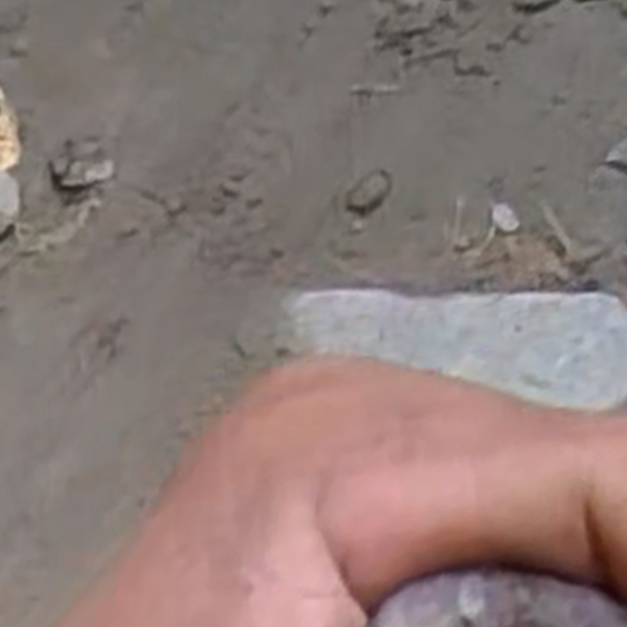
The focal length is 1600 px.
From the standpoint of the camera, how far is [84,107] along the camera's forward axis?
0.733 metres

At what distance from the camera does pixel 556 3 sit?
0.758 metres

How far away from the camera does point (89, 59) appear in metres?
0.755

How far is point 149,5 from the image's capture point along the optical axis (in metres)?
0.782
